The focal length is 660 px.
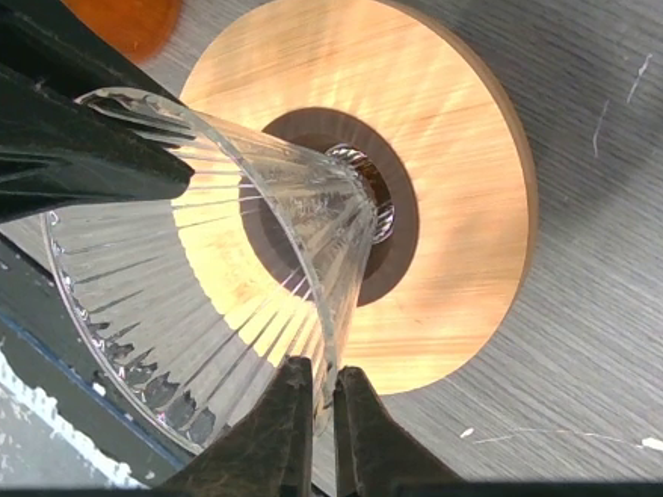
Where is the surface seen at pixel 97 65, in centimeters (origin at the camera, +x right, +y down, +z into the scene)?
(-4.7, -3.7, 13.6)

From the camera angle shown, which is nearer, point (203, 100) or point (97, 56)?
point (97, 56)

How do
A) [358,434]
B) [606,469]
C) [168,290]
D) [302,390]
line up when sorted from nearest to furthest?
[358,434] → [302,390] → [168,290] → [606,469]

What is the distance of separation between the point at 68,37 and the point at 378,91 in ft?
0.249

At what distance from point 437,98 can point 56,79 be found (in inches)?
3.44

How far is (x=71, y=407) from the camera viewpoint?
46.3cm

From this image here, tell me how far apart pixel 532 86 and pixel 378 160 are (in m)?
0.098

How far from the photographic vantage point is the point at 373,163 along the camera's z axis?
178 mm

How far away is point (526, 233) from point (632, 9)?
108 mm

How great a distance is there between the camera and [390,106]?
0.172m

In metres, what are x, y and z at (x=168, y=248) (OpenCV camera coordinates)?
(-0.046, 0.000, 0.187)

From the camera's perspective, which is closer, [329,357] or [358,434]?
[358,434]

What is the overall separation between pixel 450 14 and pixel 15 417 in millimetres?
447

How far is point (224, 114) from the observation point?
0.652ft

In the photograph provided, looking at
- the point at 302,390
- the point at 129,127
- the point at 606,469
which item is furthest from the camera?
the point at 606,469

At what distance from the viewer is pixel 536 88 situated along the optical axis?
244 mm

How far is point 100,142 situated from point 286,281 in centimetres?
7.7

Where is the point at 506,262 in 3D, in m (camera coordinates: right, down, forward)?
(0.045, 0.004, 0.168)

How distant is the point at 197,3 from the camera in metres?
0.308

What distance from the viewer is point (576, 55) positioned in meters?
0.234

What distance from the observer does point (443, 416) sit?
12.18 inches

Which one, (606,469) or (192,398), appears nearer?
(192,398)

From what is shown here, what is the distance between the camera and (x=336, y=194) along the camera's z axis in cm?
16.3
